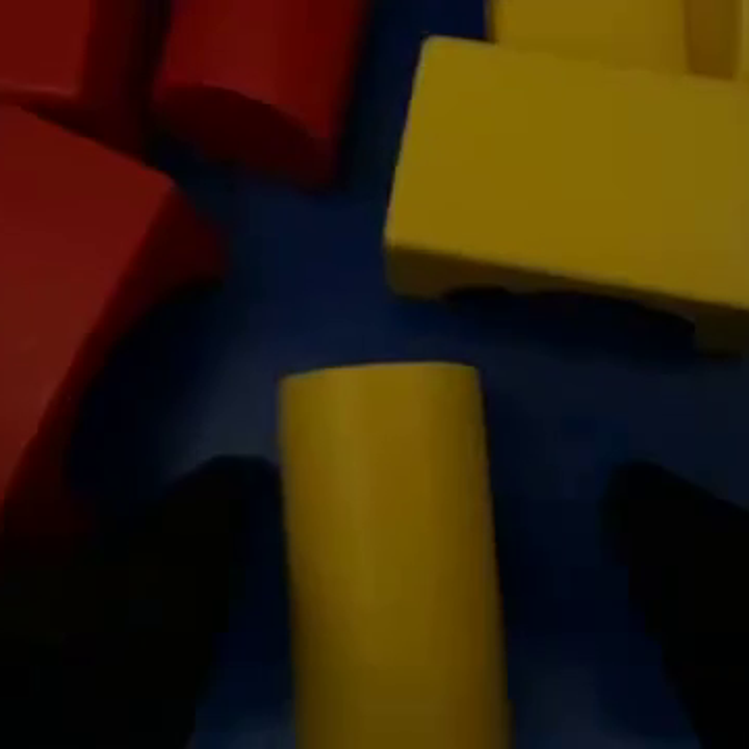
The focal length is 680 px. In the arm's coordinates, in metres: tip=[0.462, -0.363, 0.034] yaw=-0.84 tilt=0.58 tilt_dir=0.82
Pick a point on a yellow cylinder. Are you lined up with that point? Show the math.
Yellow cylinder: pixel (390, 546)
Where the gripper would land: (433, 491)
Offset right in the image: about -0.006 m
Offset up in the image: about -0.008 m
Image right, in the arm's axes = (cos(yaw), sin(yaw)) = (cos(-0.84), sin(-0.84)) = (0.667, -0.745)
Image up, in the arm's axes = (-sin(yaw), cos(yaw)) = (0.745, 0.667)
Move = offset right * image right + offset up * image up = -0.006 * (0.667, -0.745) + (-0.008) * (0.745, 0.667) = (-0.010, -0.001) m
New position = tip + move = (0.462, -0.363) + (-0.010, -0.001) = (0.452, -0.364) m
Length of the move = sqrt((-0.010)^2 + (-0.001)^2) = 0.010 m
Lined up (within 0.02 m)? 0.010 < 0.02, so yes
